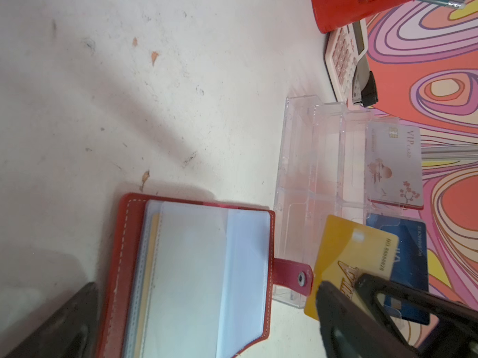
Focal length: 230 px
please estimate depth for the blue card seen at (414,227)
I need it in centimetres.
About 26.0 cm
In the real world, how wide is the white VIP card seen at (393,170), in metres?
About 0.062 m
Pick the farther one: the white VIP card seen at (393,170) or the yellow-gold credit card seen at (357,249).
The white VIP card
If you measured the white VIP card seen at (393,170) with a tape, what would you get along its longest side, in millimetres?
About 92 mm
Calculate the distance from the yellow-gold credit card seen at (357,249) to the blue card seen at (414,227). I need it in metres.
About 0.117 m
